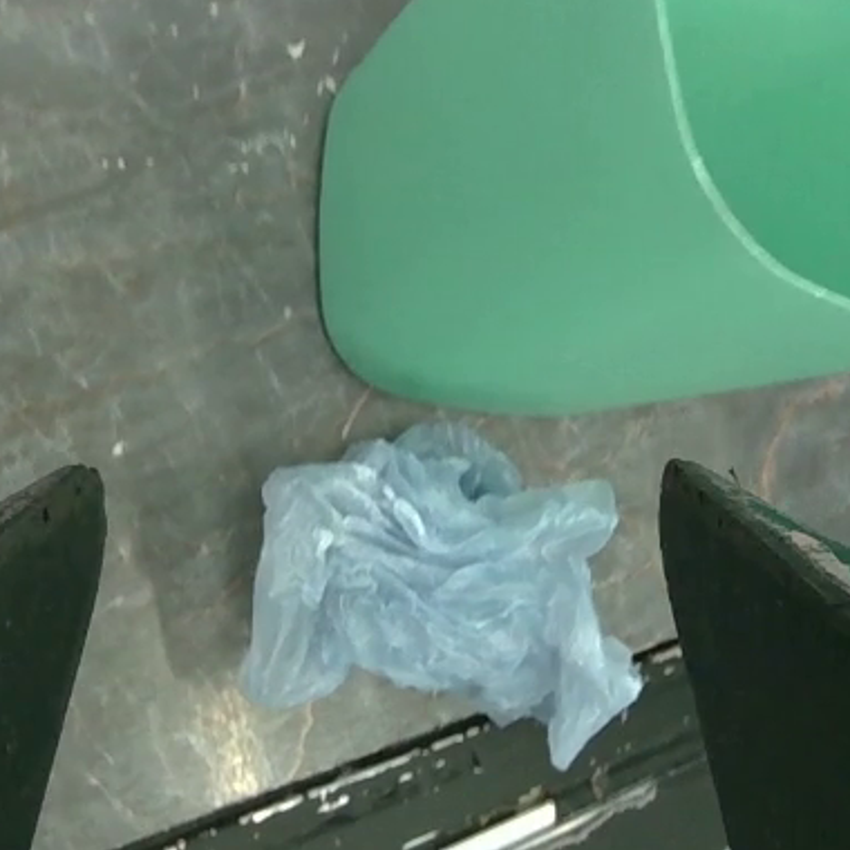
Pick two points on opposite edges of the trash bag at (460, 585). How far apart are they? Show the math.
True size ≈ 13.1 cm
Edge pixels: (263, 544), (598, 614)
Apparent size = sqrt((598 - 263)^2 + (614 - 544)^2) = 342 px
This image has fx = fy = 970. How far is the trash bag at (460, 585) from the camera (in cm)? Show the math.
Distance from the camera = focal length * true size / apparent size = 970 * 13.1 / 342 = 37.2 cm
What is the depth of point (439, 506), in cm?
37.4
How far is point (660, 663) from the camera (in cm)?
53.9
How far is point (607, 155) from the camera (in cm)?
27.5
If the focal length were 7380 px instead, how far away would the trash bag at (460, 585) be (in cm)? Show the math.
Distance from the camera = focal length * true size / apparent size = 7380 * 13.1 / 342 = 282.7 cm
